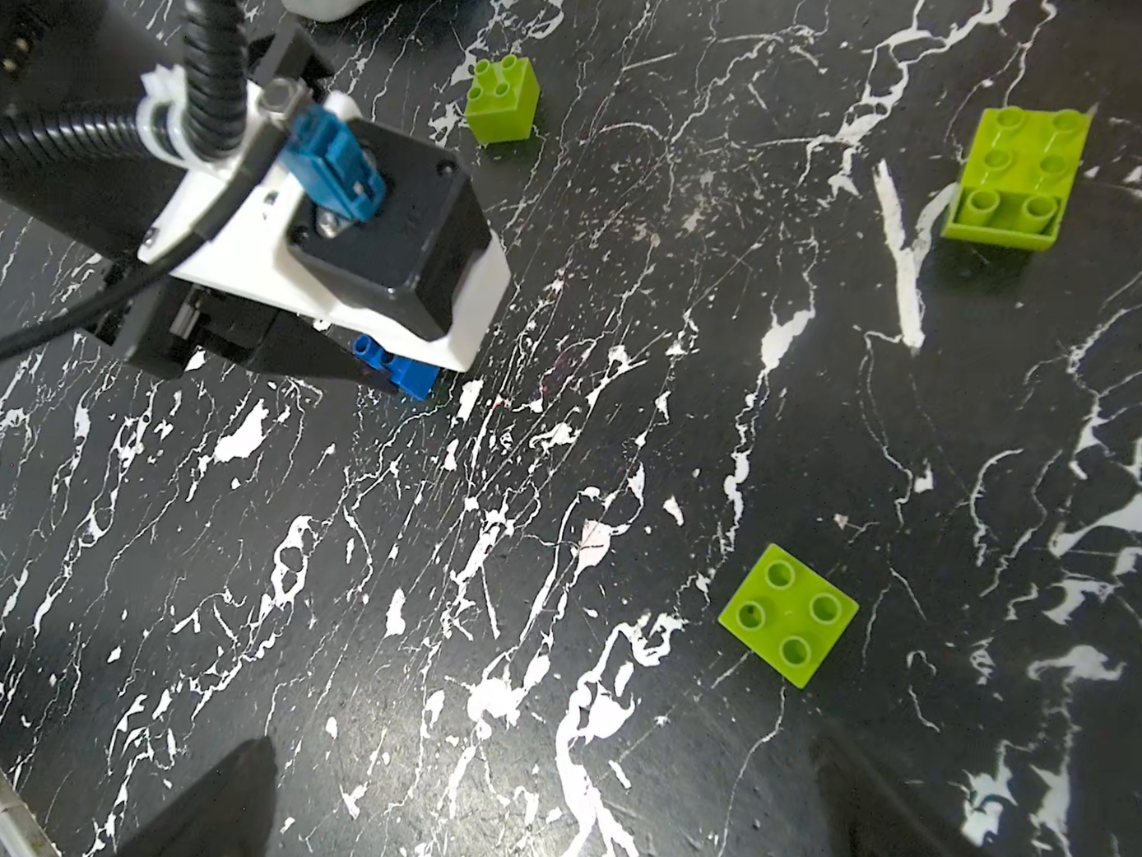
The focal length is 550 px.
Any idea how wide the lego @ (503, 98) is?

1.5 inches

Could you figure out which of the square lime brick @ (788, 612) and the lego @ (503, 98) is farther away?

The lego

